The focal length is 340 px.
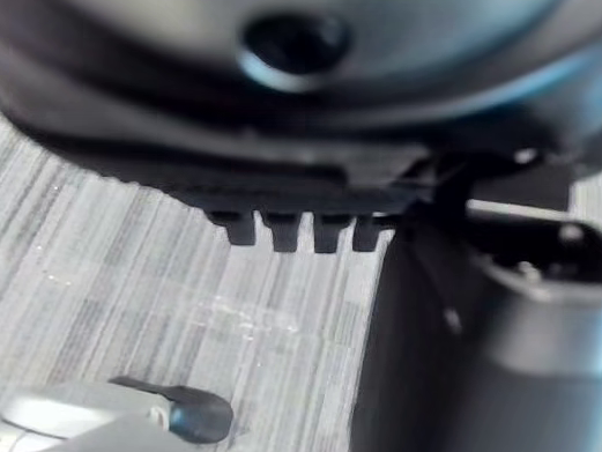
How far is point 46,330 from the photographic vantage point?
0.512m

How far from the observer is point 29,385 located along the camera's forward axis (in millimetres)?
491

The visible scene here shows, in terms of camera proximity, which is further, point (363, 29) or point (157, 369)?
point (157, 369)

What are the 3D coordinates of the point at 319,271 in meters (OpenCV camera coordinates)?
(0.033, 0.082, 0.604)

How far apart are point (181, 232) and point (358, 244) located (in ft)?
1.731

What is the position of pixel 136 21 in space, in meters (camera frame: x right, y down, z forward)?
(-0.019, -0.023, 0.043)

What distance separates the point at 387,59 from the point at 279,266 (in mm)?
559

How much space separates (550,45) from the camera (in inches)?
1.79

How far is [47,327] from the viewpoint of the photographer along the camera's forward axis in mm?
513

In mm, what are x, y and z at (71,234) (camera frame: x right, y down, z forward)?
(-351, 15, 551)

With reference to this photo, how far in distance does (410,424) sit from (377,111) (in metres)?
0.043

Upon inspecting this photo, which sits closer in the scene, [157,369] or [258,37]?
[258,37]

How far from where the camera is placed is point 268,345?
55.9 centimetres

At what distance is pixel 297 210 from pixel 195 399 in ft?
1.669

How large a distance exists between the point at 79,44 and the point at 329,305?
57.7cm

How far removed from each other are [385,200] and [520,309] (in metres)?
0.027

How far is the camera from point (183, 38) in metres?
0.044

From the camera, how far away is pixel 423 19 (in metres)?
0.043

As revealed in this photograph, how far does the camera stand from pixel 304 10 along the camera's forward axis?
43 mm

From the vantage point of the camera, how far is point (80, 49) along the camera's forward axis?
44 millimetres
